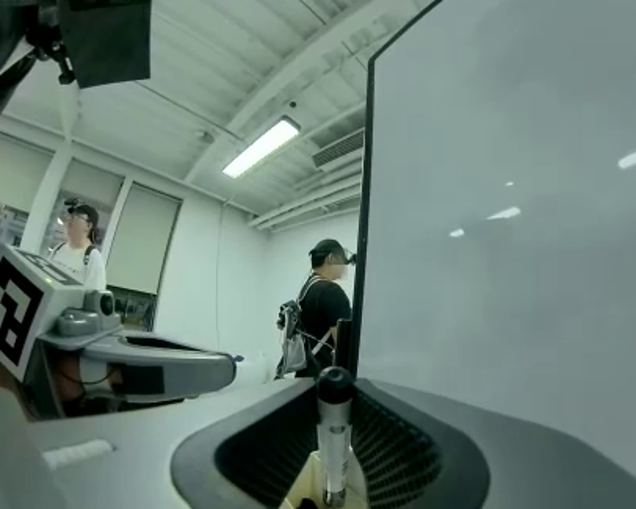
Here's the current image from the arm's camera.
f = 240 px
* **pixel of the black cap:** (334, 381)
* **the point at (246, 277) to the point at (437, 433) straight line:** 4.02 m
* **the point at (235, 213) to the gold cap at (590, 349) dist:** No gold cap in view
